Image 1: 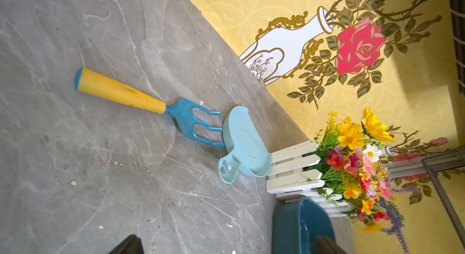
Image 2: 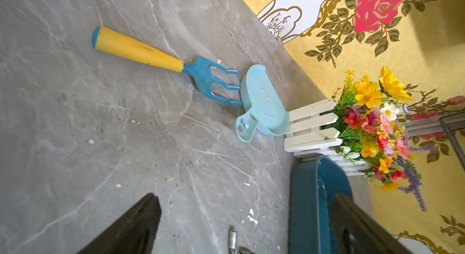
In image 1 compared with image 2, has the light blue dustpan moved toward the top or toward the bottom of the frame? toward the bottom
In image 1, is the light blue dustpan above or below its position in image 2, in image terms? below
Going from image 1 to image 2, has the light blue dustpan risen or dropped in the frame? risen
